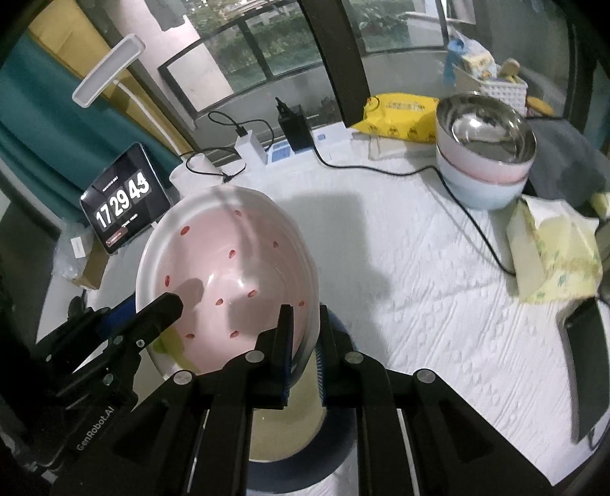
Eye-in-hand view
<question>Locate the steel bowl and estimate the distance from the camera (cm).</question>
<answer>(484, 130), 18 centimeters</answer>
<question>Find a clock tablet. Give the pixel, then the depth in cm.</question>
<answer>(124, 202), 42 centimeters</answer>
